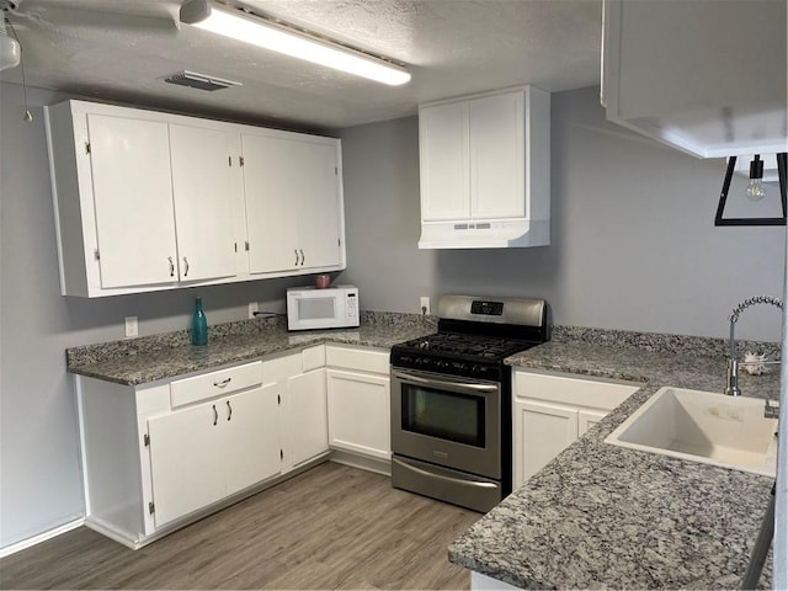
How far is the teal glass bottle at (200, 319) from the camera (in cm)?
361.5
